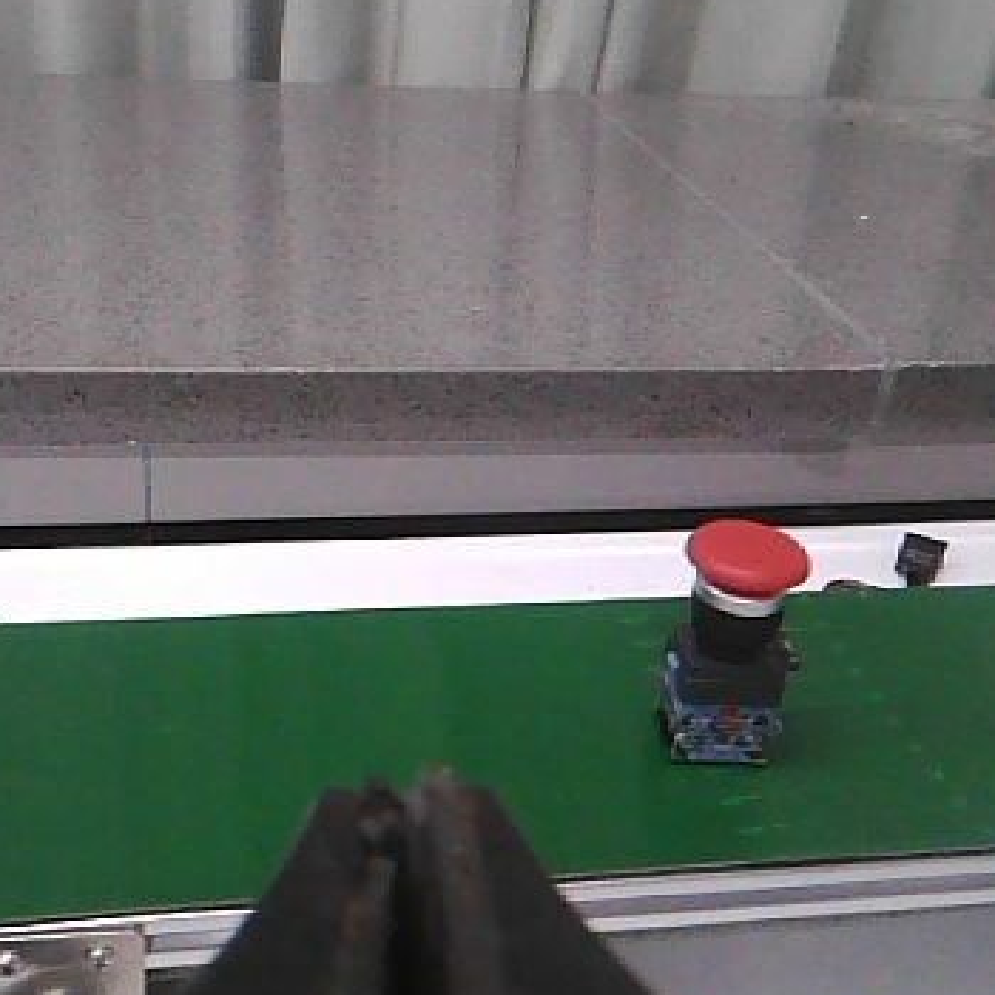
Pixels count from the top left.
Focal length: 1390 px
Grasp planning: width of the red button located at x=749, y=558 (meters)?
0.036
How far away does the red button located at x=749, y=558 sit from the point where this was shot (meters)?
0.436
